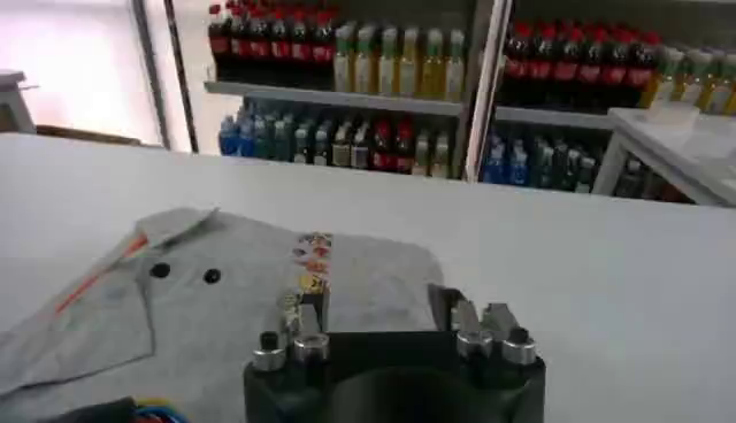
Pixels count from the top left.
<question>depth of point 373,153
[A] 78cm [B] 135cm</question>
<answer>B</answer>
<question>Given point 107,113 and point 366,121, return the one farther from the camera.
[A] point 366,121 [B] point 107,113</question>
<answer>B</answer>
<question>how far past point 639,402 is point 270,138, depth-wise
[A] 66cm [B] 189cm [C] 112cm</question>
<answer>C</answer>
<question>Which is nearest the camera out of point 303,254 and point 439,64?
[A] point 303,254 [B] point 439,64</question>
<answer>A</answer>
